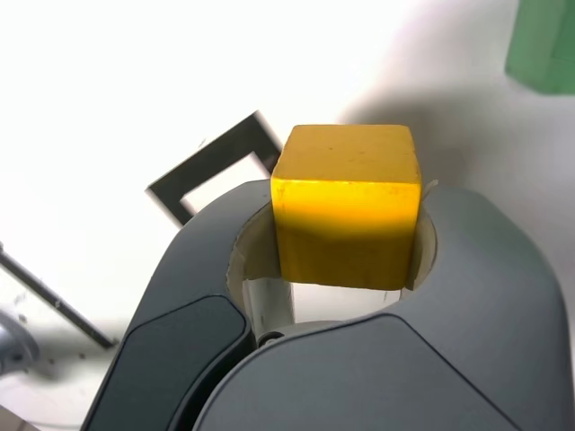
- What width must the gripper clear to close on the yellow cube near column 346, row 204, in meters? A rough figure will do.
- Around 0.04 m, I'd say.
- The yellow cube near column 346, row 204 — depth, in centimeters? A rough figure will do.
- Roughly 9 cm.
